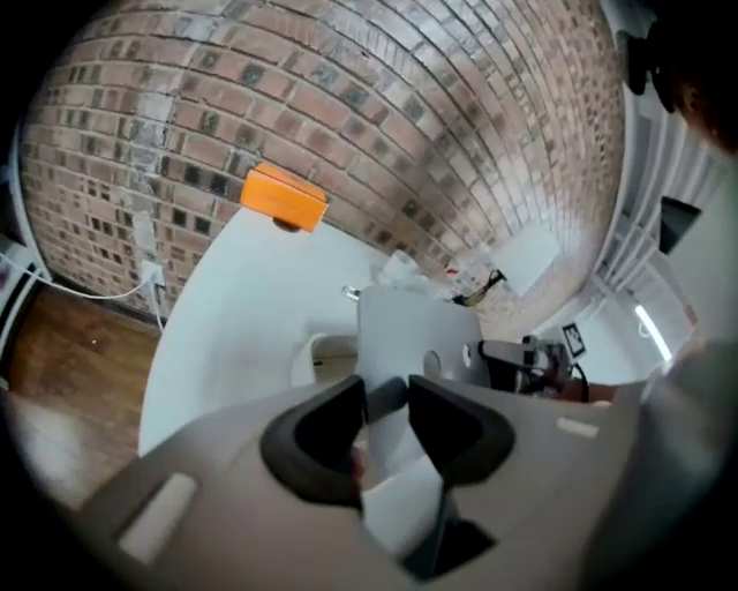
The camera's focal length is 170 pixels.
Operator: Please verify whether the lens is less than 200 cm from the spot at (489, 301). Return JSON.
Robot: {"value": true}
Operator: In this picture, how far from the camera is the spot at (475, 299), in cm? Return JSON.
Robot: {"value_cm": 47.1}
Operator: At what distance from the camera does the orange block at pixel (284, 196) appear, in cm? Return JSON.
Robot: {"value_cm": 27.3}
